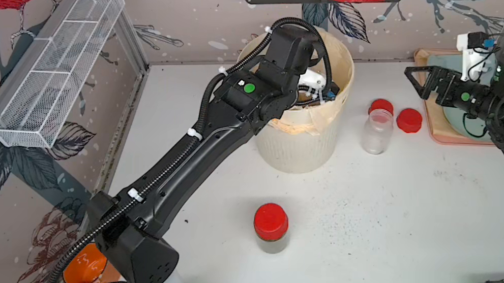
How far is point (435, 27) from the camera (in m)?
1.206
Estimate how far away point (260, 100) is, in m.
0.494
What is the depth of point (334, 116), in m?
0.778
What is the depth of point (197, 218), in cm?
89.7
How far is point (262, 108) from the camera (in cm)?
50.2
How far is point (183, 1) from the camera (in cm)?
111.1
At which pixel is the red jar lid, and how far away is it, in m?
(382, 103), 1.132 m
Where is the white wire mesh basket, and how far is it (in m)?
(58, 62), 0.811 m
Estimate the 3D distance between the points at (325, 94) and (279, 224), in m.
0.293
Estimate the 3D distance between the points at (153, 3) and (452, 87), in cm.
89.5
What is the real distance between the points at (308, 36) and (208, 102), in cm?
18.1
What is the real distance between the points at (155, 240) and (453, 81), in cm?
54.4
